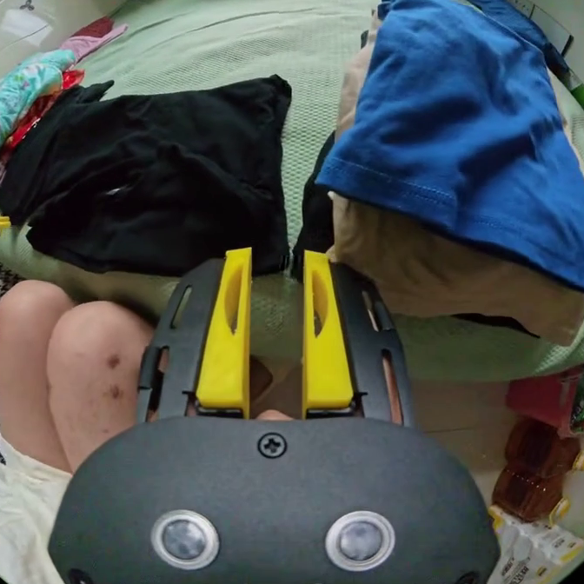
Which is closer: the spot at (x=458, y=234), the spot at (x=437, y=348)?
The spot at (x=458, y=234).
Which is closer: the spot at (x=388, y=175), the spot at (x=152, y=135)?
The spot at (x=388, y=175).
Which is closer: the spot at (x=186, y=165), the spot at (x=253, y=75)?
The spot at (x=186, y=165).
